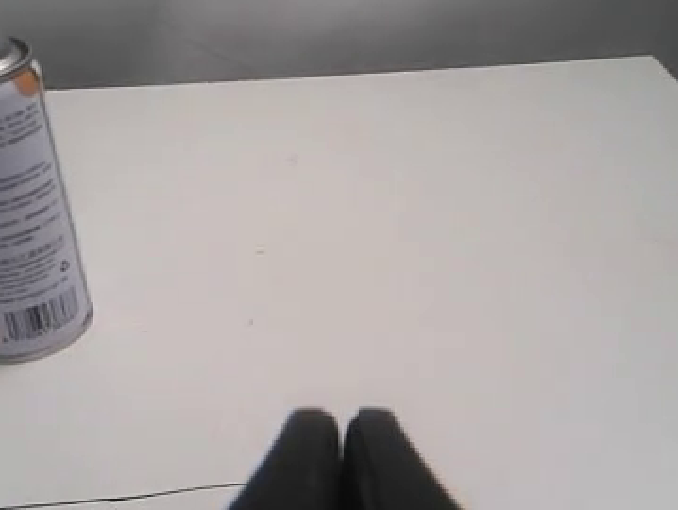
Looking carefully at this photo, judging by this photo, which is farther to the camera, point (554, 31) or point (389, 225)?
point (554, 31)

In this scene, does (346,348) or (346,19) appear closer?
(346,348)

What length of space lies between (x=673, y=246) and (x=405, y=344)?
0.17 metres

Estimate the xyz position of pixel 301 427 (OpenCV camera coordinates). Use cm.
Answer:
(-0.4, 2.0, 11.0)

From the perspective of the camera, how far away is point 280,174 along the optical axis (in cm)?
56.4

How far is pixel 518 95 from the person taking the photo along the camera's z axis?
657 millimetres

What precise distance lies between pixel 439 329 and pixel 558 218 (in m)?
0.12

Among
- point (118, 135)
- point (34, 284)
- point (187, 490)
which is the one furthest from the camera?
point (118, 135)

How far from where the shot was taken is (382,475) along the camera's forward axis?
0.316 feet

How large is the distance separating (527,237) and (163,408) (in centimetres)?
22.1

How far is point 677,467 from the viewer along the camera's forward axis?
36.4 cm

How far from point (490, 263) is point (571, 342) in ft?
0.23

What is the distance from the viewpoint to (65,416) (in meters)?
0.39

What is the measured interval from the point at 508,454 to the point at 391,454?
281mm

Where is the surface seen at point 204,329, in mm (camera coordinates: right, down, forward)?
(-63, 35, 438)

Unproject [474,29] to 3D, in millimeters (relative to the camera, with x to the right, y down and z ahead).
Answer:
(112, -187, 774)

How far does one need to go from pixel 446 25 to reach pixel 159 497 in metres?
0.53

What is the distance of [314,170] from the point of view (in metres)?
0.57

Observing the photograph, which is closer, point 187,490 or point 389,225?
point 187,490

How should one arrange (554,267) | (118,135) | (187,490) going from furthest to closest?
(118,135) → (554,267) → (187,490)

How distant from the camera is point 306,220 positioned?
520 mm

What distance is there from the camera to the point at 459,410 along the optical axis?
391 mm

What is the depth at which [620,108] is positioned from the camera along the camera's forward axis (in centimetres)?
63.7
